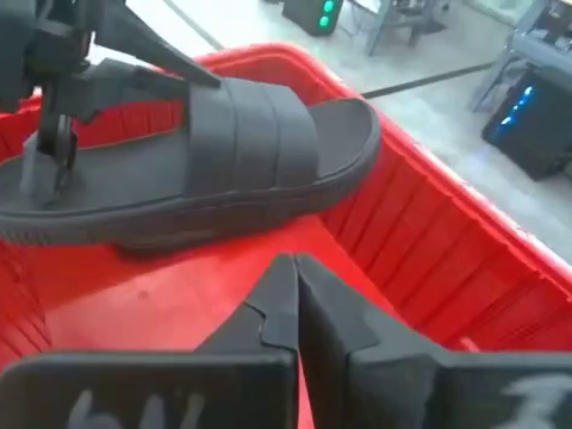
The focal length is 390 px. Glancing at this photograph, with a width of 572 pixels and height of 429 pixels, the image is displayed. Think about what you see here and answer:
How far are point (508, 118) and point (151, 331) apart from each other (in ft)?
9.667

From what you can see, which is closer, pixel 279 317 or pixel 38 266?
pixel 279 317

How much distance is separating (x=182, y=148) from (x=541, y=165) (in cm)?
293.9

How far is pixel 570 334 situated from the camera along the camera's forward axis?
35.8cm

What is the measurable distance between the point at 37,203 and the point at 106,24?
11.8 cm

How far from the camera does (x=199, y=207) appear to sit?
243mm

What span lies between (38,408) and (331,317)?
0.048 meters

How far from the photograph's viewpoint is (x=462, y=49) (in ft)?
12.740

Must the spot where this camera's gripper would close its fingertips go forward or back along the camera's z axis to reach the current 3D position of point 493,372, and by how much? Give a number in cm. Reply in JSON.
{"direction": "back", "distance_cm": 7.3}

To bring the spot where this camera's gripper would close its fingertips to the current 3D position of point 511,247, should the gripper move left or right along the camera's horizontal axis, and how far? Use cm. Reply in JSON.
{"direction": "right", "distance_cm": 20.3}

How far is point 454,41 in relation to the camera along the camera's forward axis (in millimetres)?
3996

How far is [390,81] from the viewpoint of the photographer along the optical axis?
10.059ft

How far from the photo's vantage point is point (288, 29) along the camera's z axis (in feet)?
11.416

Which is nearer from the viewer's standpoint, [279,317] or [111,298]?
[279,317]

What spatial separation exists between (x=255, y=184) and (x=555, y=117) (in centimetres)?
288.0

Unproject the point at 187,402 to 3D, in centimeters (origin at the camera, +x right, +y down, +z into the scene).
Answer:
(-0.9, 1.7, 3.5)

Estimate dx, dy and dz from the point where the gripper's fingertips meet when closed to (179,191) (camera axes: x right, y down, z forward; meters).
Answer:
(-0.068, -0.033, 0.133)

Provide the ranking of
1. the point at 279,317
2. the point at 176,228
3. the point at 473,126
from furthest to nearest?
the point at 473,126 > the point at 176,228 > the point at 279,317

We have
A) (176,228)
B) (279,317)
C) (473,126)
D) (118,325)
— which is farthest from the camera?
(473,126)

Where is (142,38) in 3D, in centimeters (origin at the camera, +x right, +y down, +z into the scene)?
(-8.4, -10.2, 21.8)

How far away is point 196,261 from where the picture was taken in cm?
51.6

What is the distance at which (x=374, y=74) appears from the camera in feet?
10.115

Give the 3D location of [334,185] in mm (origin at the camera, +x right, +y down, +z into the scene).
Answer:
(32, -20, 265)

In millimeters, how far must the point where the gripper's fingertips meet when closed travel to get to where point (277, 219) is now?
162

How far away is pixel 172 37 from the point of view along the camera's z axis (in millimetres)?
2880

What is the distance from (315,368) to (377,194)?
41.4 centimetres
